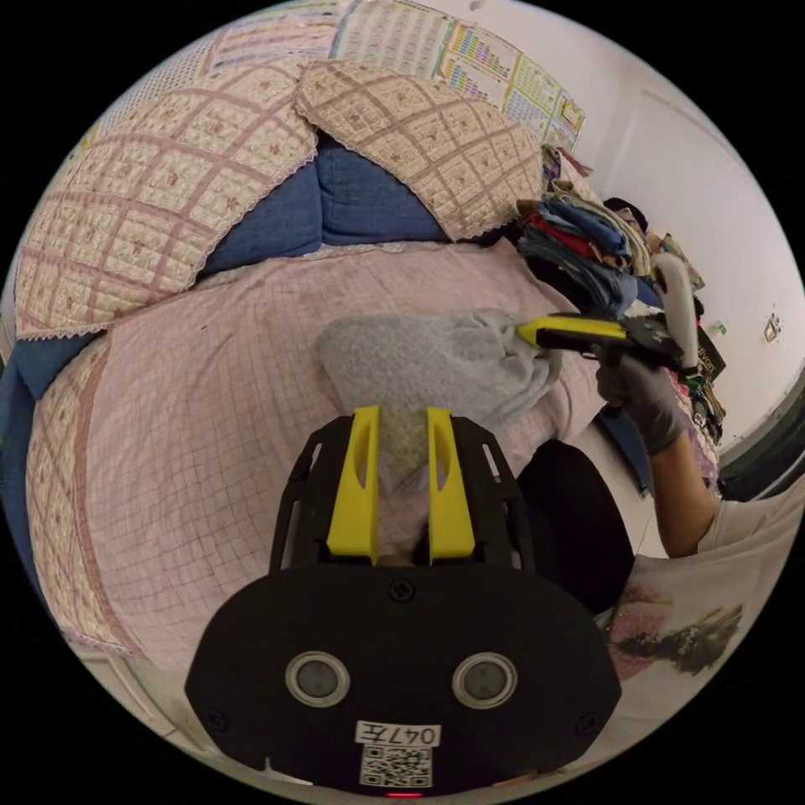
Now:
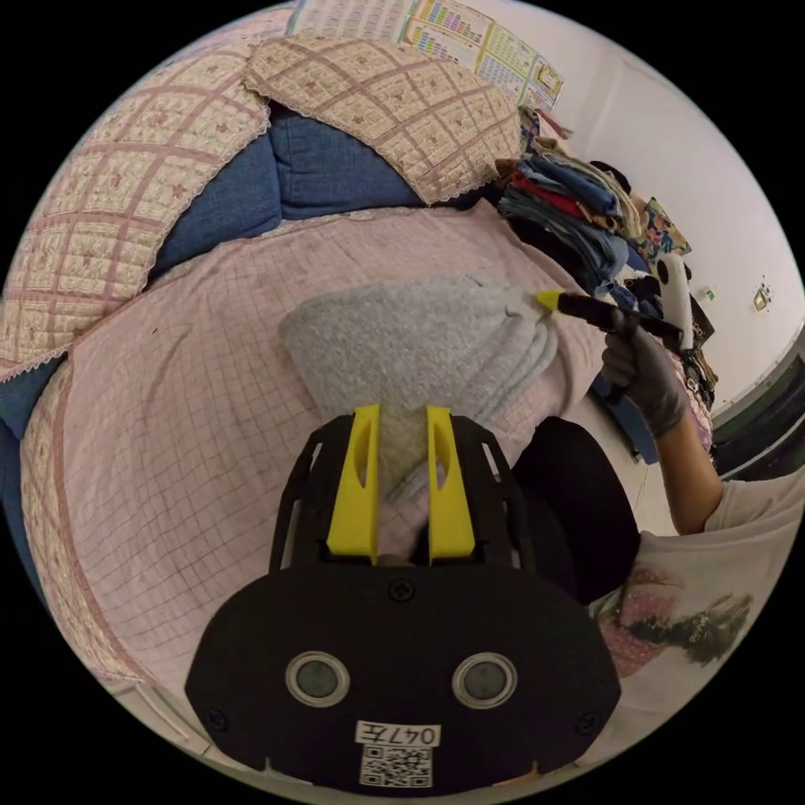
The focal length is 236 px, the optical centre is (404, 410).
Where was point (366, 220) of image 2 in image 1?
[396, 253]
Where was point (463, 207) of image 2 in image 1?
[485, 244]
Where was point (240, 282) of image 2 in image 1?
[285, 296]
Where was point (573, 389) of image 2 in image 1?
[578, 417]
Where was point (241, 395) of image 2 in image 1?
[282, 392]
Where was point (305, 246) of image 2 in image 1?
[343, 272]
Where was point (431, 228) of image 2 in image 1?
[455, 264]
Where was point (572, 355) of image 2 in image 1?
[576, 385]
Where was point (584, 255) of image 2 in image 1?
[593, 293]
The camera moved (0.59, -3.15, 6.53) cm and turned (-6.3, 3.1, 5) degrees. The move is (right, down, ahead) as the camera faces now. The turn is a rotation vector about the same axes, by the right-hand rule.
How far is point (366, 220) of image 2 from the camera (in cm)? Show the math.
In image 1: (396, 253)
Lens distortion: too large to triangulate
Depth by eye ≈ 64.6 cm
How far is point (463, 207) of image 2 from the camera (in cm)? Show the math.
In image 1: (485, 244)
Lens distortion: too large to triangulate
Depth by eye ≈ 86.7 cm
